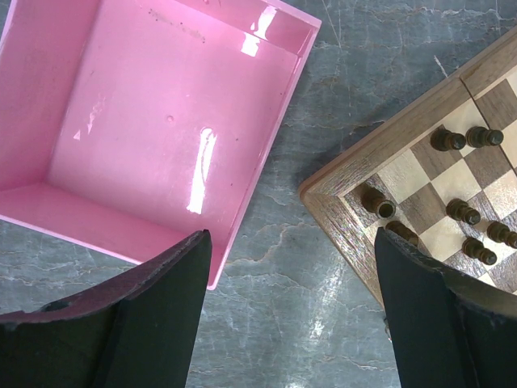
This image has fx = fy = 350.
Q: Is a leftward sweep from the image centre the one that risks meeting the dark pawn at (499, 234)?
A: no
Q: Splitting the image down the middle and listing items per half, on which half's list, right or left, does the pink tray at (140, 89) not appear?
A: right
